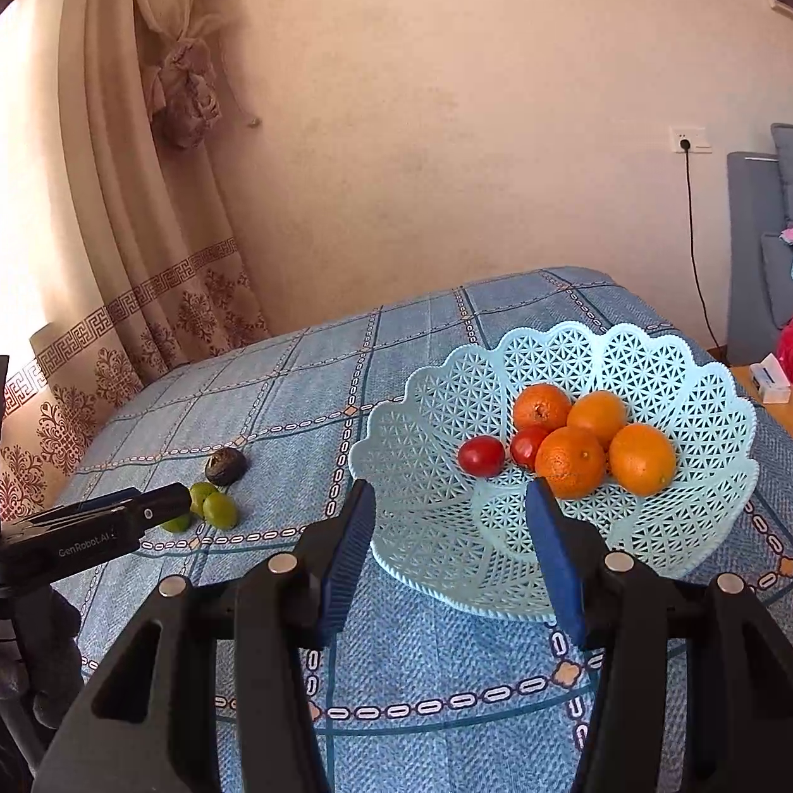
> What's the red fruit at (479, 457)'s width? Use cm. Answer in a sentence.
The red fruit at (479, 457) measures 2.9 cm across.
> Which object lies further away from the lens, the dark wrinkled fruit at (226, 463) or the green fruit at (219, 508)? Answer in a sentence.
Comparing the dark wrinkled fruit at (226, 463) with the green fruit at (219, 508), the object at greater depth is the dark wrinkled fruit.
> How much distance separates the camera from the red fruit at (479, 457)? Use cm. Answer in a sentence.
The red fruit at (479, 457) sits 23.1 cm from the camera.
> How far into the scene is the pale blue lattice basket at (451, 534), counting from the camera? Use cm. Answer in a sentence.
Along the camera's viewing axis, the pale blue lattice basket at (451, 534) is 20.1 cm out.
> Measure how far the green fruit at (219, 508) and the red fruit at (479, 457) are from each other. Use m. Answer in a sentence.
Measured in 3D, the distance from the green fruit at (219, 508) to the red fruit at (479, 457) is 0.198 m.
